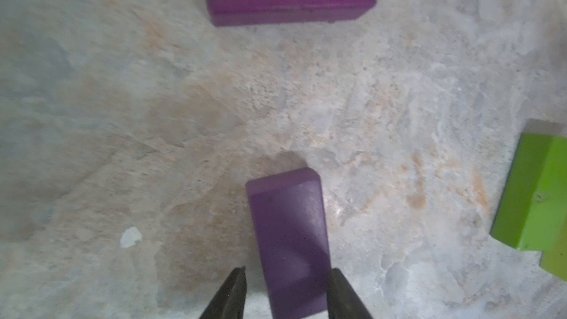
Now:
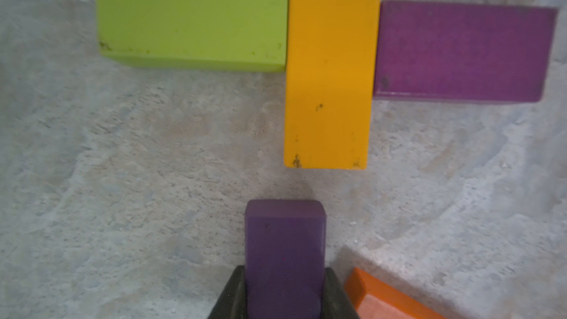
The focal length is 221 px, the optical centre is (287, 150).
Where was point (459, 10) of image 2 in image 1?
out of view
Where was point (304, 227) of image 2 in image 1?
moved
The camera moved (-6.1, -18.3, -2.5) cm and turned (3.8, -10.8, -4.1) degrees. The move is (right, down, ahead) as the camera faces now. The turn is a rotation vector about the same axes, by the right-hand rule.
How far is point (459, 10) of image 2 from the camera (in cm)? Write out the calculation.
In image 1: out of view, so can't triangulate
Depth by eye ≈ 7.1 cm
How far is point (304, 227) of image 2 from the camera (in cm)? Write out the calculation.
In image 1: it moved, so can't triangulate
Depth by eye ≈ 7.6 cm
